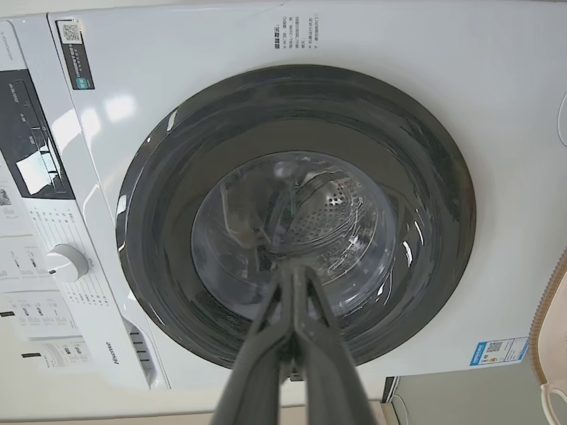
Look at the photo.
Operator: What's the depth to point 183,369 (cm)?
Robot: 62.6 centimeters
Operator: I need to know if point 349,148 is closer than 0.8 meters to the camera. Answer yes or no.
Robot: yes
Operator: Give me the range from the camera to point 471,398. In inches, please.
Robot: 36.8 inches
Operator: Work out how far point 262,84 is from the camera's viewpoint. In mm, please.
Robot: 406 millimeters
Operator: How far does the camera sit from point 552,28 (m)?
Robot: 0.418 meters
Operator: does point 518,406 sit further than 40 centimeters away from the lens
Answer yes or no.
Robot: yes
